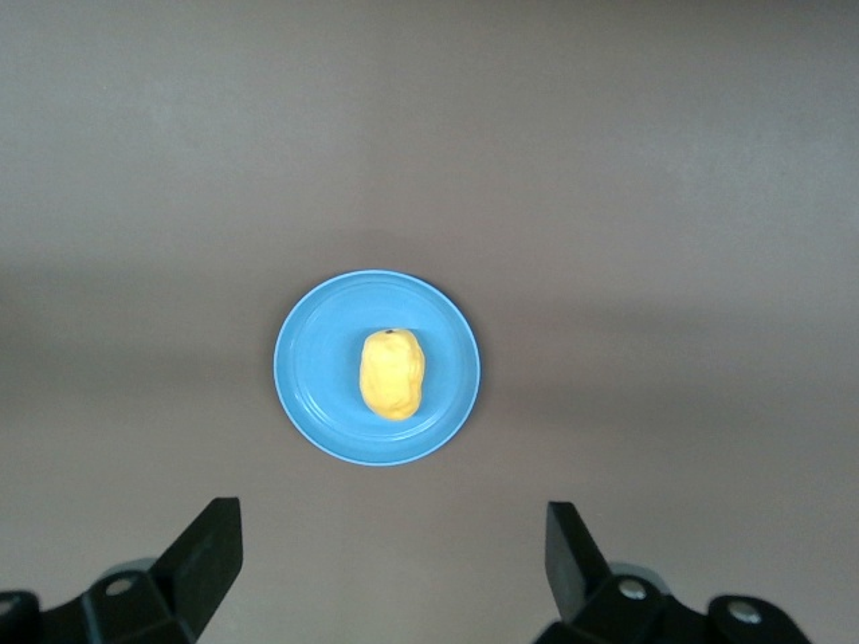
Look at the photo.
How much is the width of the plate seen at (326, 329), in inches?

7.8 inches.

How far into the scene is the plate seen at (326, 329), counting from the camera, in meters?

0.507 meters.

